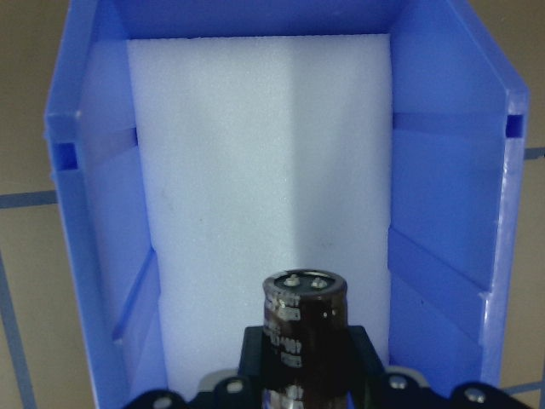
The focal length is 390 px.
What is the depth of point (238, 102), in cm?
28.3
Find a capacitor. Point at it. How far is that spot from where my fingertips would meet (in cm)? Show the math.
Where the fingertips would meet: at (304, 350), depth ≈ 16.0 cm
Capacitor: at (305, 325), depth ≈ 13.3 cm
Forward = object depth - fingertip depth = 13.3 - 16.0 = -2.7 cm
Right of the fingertips ≈ -0.1 cm
Down from the fingertips ≈ -1.8 cm
Total distance = √(forward² + right² + down²) = √((-2.7)² + (-0.1)² + (-1.8)²) = 3.2 cm
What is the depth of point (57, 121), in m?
0.158
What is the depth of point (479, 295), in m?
0.222
